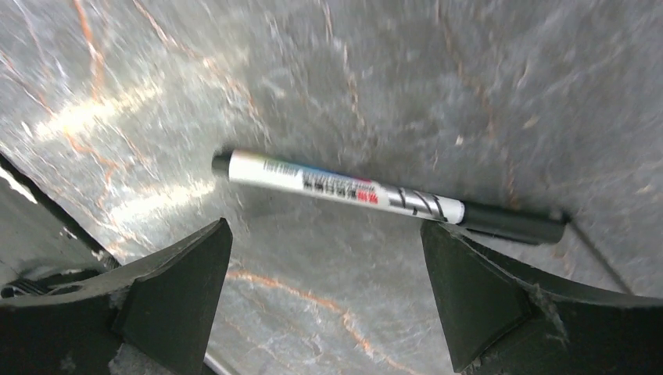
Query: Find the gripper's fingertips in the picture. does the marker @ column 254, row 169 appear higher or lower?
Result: higher
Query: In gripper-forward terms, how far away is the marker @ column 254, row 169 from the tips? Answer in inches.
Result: about 0.5 in
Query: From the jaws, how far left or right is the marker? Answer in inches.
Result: left: 1.2 in
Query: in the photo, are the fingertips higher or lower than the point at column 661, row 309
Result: higher
